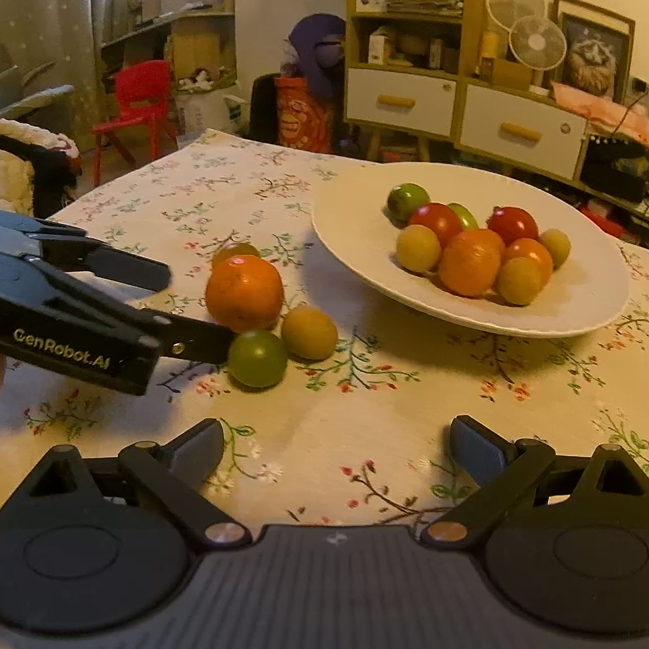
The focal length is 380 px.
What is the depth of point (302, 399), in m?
0.168
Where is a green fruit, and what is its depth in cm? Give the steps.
Location: (257, 358)
Edges: (253, 389), (261, 329)
Size in pixels = sqrt((261 - 253)**2 + (389 - 329)**2) = 61 px
Real size ~ 2.7 cm
Depth = focal length * real size / size in pixels = 380 * 2.7 / 61 = 16.8 cm
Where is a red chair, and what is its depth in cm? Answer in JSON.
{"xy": [135, 107], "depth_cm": 129.0}
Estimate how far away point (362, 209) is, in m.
0.250
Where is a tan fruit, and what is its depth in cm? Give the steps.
Location: (309, 332)
Edges: (281, 324), (337, 343)
Size in pixels = sqrt((337 - 281)**2 + (343 - 324)**2) = 59 px
Real size ~ 2.9 cm
Depth = focal length * real size / size in pixels = 380 * 2.9 / 59 = 18.7 cm
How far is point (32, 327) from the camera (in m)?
0.079
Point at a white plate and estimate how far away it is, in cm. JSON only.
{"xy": [581, 304], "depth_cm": 17.5}
